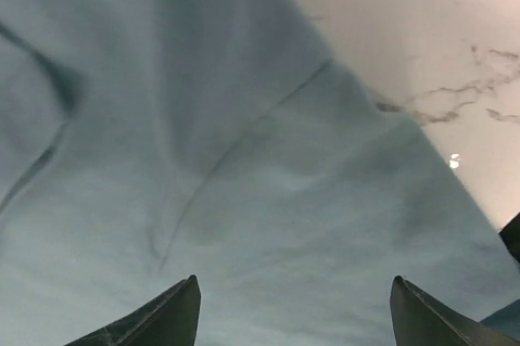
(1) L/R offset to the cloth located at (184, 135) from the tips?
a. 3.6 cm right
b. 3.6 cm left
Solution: b
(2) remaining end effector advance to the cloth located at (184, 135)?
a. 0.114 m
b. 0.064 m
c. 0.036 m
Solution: c
